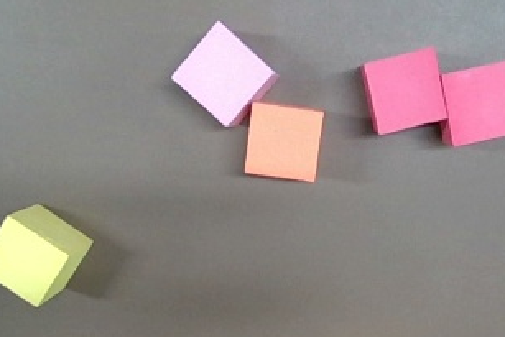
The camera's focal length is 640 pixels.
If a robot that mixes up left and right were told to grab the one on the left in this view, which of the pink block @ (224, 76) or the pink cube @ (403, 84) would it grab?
The pink cube.
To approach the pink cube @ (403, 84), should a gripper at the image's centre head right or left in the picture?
Right.
